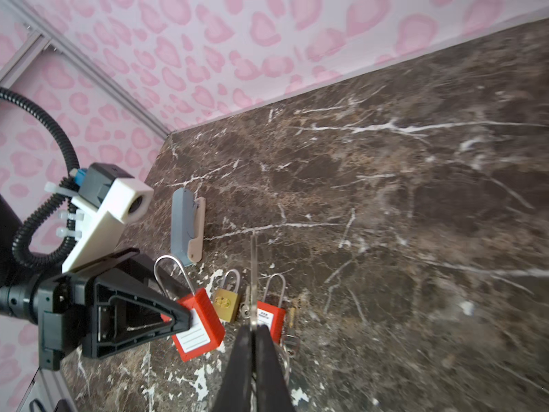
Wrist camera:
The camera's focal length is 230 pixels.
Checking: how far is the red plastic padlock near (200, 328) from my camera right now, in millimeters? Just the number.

189

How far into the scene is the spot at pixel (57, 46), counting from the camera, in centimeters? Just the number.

57.8

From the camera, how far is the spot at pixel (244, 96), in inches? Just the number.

23.7

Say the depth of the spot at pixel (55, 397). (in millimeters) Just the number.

490

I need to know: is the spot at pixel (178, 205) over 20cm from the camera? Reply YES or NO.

YES.

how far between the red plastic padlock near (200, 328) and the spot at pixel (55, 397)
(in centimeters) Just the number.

63.5

